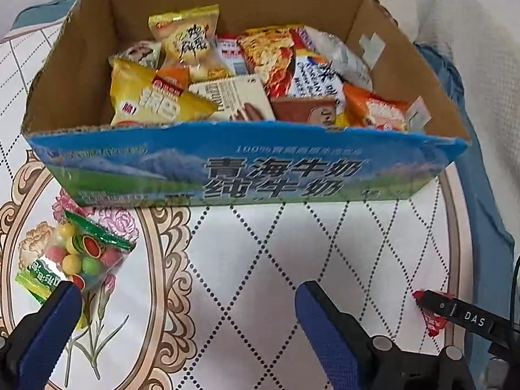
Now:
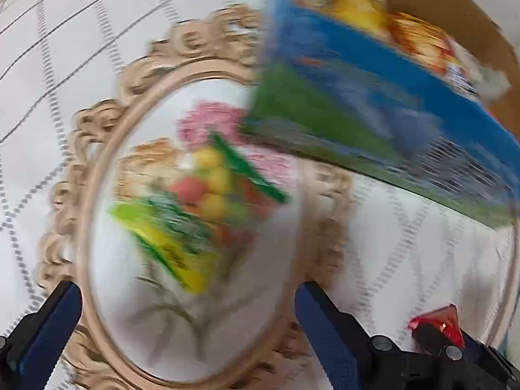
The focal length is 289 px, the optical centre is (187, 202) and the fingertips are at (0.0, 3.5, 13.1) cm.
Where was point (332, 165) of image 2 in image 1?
[165, 207]
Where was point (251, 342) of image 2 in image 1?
[135, 362]
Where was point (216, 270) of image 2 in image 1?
[89, 310]
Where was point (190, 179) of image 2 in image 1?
[54, 248]
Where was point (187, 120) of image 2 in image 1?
[55, 205]
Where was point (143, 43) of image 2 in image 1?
[24, 152]
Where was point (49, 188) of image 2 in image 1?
out of view
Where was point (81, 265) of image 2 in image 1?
[8, 319]
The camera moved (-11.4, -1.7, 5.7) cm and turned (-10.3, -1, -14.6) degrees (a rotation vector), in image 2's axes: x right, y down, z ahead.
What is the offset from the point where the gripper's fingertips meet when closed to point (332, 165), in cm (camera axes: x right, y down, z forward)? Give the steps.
Same point in image 1: (165, 207)
Lens distortion: too large to triangulate
Estimated depth ≈ 19.0 cm
Right of the camera ≈ 10.5 cm
Down from the camera ≈ -2.7 cm
Offset = (right, down, depth) - fingertips = (10.5, -2.7, 19.0) - (0.0, 3.5, 13.1) = (10.5, -6.2, 5.9) cm
Would closing now pinch that exact spot? no
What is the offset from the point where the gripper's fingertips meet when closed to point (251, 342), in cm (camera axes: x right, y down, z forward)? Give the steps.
Same point in image 1: (135, 362)
Lens distortion: too large to triangulate
Estimated depth ≈ 17.7 cm
Right of the camera ≈ 4.4 cm
Down from the camera ≈ 9.6 cm
Offset = (right, down, depth) - fingertips = (4.4, 9.6, 17.7) - (0.0, 3.5, 13.1) = (4.4, 6.1, 4.6) cm
Would closing now pinch that exact spot? no
